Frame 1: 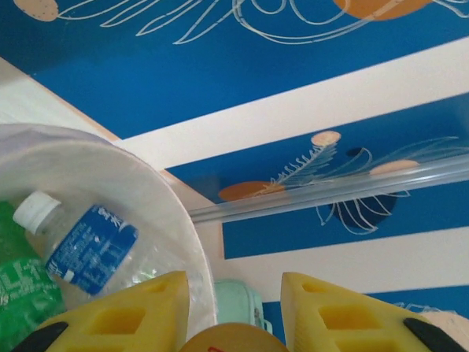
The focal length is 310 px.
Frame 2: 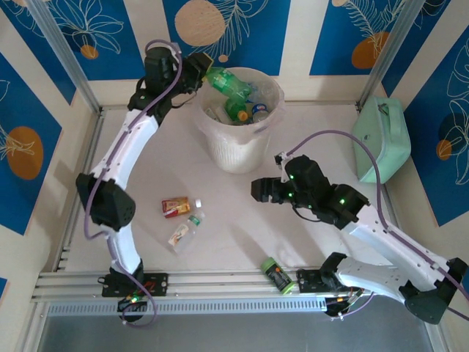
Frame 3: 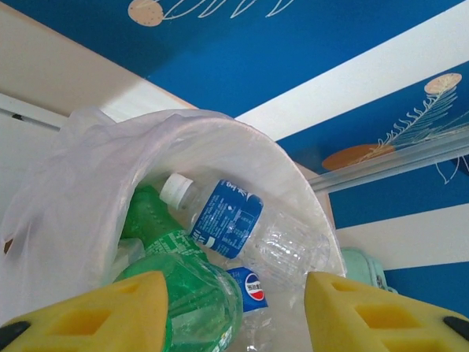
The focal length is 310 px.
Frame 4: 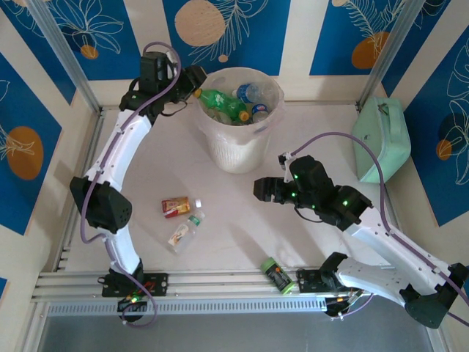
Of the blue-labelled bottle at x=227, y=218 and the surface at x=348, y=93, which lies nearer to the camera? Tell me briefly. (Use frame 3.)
The blue-labelled bottle at x=227, y=218 is in front.

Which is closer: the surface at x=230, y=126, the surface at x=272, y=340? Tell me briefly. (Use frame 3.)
That's the surface at x=230, y=126.

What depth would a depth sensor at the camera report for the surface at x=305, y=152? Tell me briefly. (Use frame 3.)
67.2 centimeters or so.

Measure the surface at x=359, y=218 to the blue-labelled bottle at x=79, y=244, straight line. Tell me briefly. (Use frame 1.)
I get 64.0 centimeters.

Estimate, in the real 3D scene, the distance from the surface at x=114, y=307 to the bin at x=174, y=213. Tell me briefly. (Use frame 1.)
approx 21.8 centimeters

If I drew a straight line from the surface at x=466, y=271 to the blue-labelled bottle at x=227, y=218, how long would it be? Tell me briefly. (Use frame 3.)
Straight line: 59.6 centimeters.

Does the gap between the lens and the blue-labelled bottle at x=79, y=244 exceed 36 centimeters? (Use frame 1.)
No.

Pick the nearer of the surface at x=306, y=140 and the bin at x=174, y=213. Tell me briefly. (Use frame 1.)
I'd say the bin at x=174, y=213.

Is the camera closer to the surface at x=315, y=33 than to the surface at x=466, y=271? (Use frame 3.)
Yes.

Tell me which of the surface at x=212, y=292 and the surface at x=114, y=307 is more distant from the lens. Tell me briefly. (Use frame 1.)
My answer is the surface at x=212, y=292.

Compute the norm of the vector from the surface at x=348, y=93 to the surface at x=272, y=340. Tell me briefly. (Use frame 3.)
~36.8 centimeters

